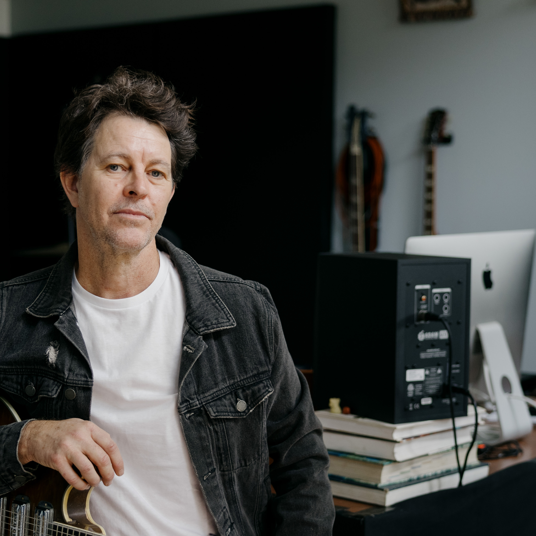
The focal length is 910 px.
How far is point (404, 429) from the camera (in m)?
1.856
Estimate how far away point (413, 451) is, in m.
1.838
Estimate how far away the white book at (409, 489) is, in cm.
181.2
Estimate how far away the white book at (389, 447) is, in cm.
184.6
